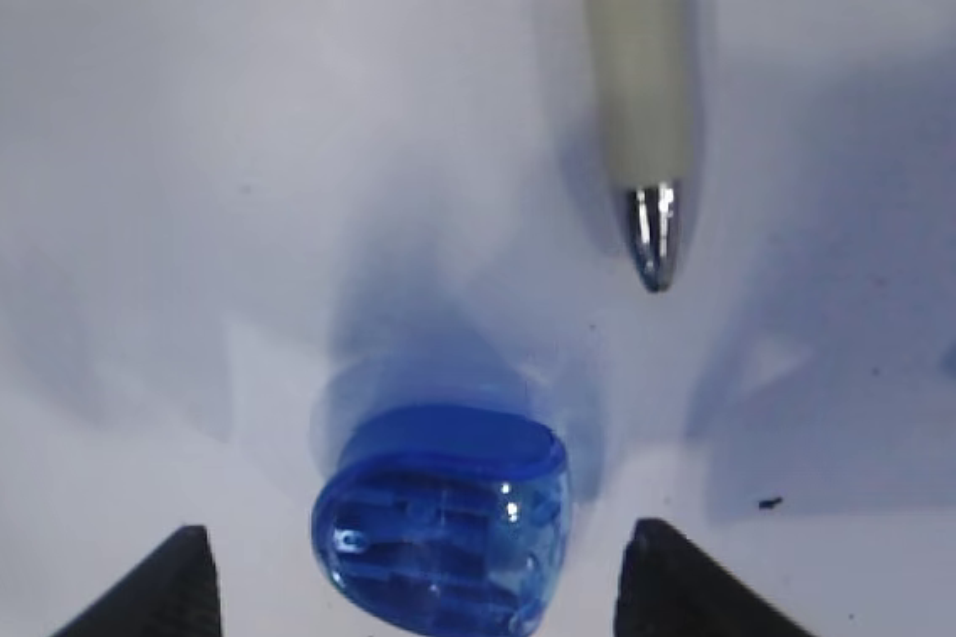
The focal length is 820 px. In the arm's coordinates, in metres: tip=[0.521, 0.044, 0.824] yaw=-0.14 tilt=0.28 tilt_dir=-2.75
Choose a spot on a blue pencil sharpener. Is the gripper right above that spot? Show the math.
Blue pencil sharpener: at (443, 531)
Where the gripper would land: (420, 521)
Offset right in the image ≈ 0.003 m
Offset up in the image ≈ -0.002 m
Image right, in the arm's axes = (cos(yaw), sin(yaw)) = (cos(-0.14), sin(-0.14)) = (0.990, -0.140)
Image up, in the arm's axes = (-sin(yaw), cos(yaw)) = (0.140, 0.990)
Move = offset right · image right + offset up · image up = 0.003 · (0.990, -0.140) + (-0.002) · (0.140, 0.990) = (0.003, -0.002) m
New position = tip + move = (0.521, 0.044) + (0.003, -0.002) = (0.524, 0.042) m
Length of the move = √(0.003² + (-0.002)²) = 0.004 m
Lined up (within 0.02 m)? 0.004 < 0.02, so yes
